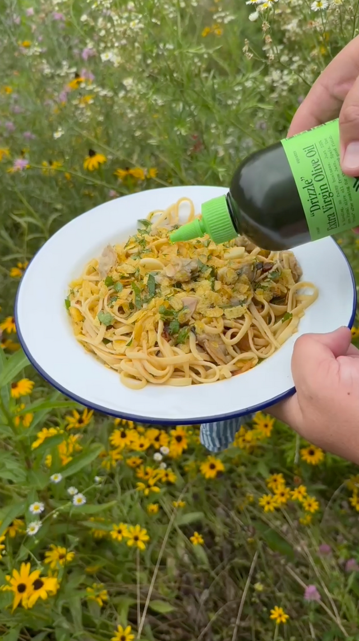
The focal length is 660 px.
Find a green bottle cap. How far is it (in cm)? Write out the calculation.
Location: (209, 224)
Edges: (170, 239), (229, 215)
Size in pixels = sqrt((229 - 170)^2 + (239 - 215)^2) = 64 px
Actual size ≈ 4.5 cm
Distance = focal length * actual size / size in pixels = 660 * 4.5 / 64 = 46.4 cm
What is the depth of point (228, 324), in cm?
48.9
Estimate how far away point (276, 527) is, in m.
0.555
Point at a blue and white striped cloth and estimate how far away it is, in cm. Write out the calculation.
Location: (221, 433)
Edges: (202, 443), (253, 415)
Size in pixels = sqrt((253 - 202)^2 + (443 - 415)^2) = 58 px
Actual size ≈ 4.4 cm
Distance = focal length * actual size / size in pixels = 660 * 4.4 / 58 = 50.1 cm
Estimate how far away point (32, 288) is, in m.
0.503
